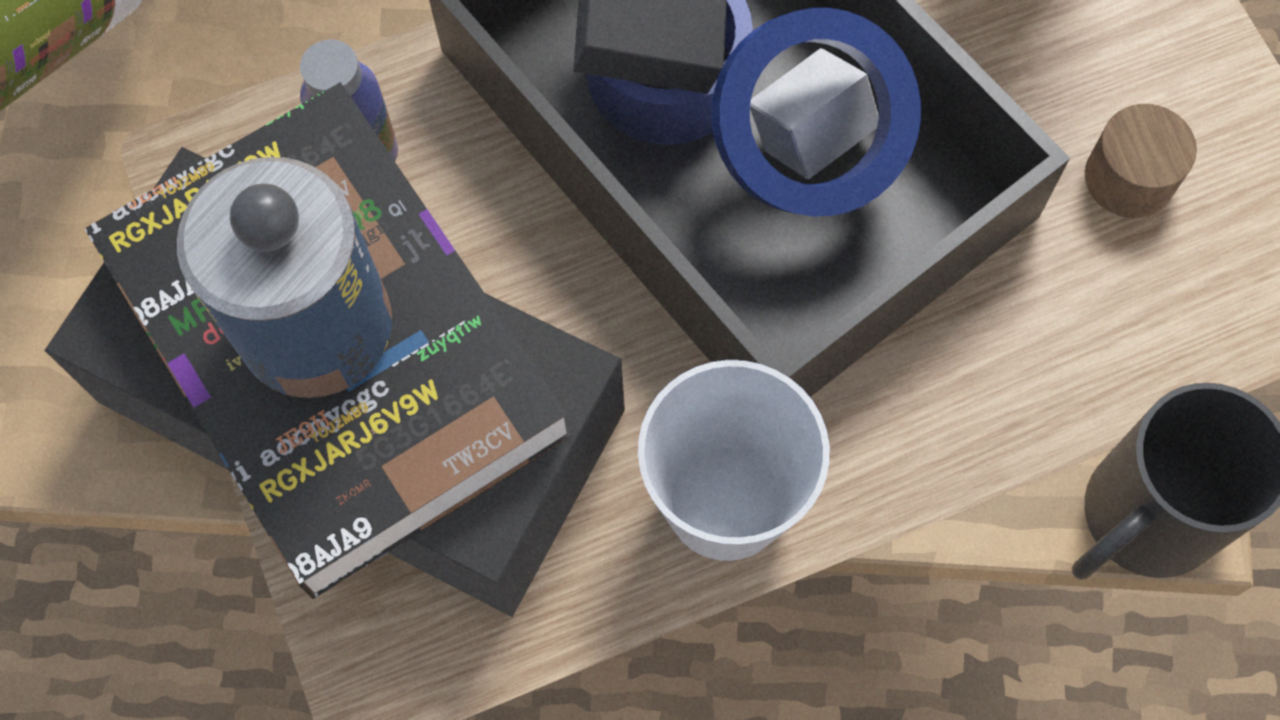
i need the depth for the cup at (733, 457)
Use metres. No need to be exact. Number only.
0.88
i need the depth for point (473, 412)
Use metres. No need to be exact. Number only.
0.77
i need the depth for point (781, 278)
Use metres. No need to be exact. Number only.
0.91
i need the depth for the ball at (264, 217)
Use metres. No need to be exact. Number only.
0.65
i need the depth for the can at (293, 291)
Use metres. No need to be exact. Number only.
0.67
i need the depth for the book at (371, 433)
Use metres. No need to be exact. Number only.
0.77
